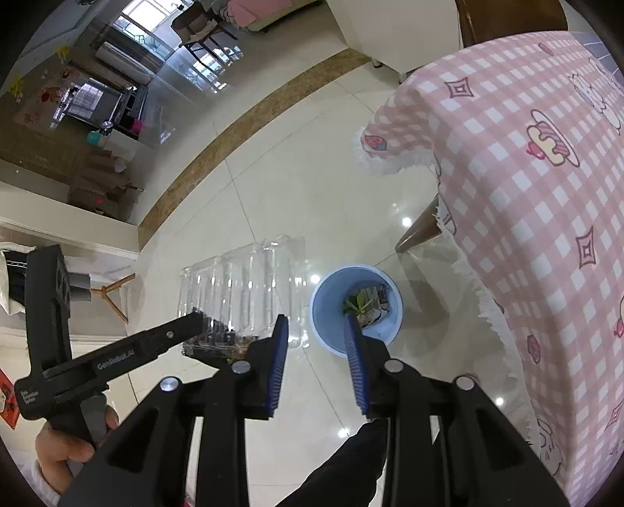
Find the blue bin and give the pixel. (323, 288)
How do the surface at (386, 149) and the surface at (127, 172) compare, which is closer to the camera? The surface at (386, 149) is nearer the lens.
